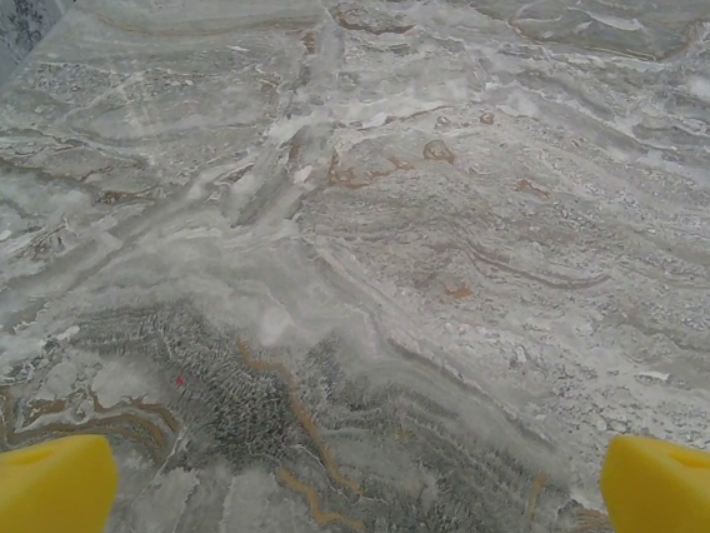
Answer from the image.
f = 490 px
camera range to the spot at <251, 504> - 13.5 centimeters.
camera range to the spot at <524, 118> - 23.4 centimeters.
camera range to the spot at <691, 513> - 6.9 centimeters.
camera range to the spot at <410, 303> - 17.4 centimeters.
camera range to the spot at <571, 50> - 26.8 centimeters.
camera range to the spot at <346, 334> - 16.7 centimeters.
